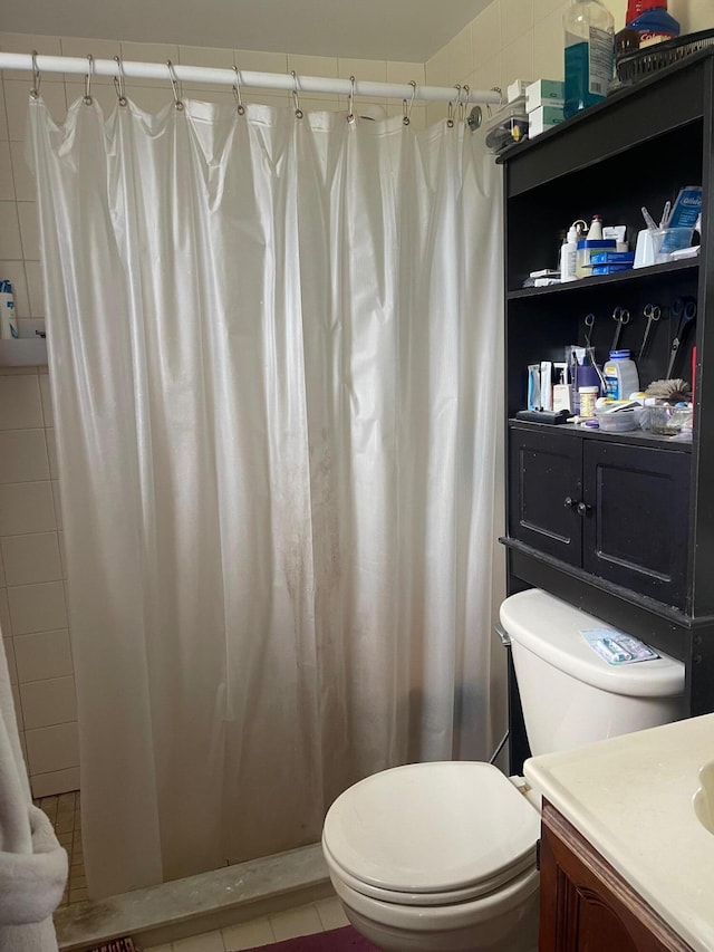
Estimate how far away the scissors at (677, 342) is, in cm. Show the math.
Edges: (685, 297), (677, 377)
True size across the view ≈ 15.7 cm
Size in pixels = √((685 − 677)² + (377 − 297)²) = 80 px
Focal length ≈ 730 px
Distance = focal length × true size ÷ size in pixels = 730 × 15.7 ÷ 80 = 143.3 cm
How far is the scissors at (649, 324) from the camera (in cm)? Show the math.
Edges: (649, 303), (642, 359)
True size across the view ≈ 11.4 cm
Size in pixels = √((649 − 642)² + (359 − 303)²) = 56 px
Distance = focal length × true size ÷ size in pixels = 730 × 11.4 ÷ 56 = 148.6 cm
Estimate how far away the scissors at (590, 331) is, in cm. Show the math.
Edges: (589, 313), (589, 350)
True size across the view ≈ 8.6 cm
Size in pixels = 350 − 313 = 37 px
Distance = focal length × true size ÷ size in pixels = 730 × 8.6 ÷ 37 = 169.7 cm
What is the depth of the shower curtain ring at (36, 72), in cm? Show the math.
Edges: (36, 52), (35, 99)
True size across the view ≈ 9.8 cm
Size in pixels = √((36 − 35)² + (99 − 52)²) = 47 px
Distance = focal length × true size ÷ size in pixels = 730 × 9.8 ÷ 47 = 152.2 cm
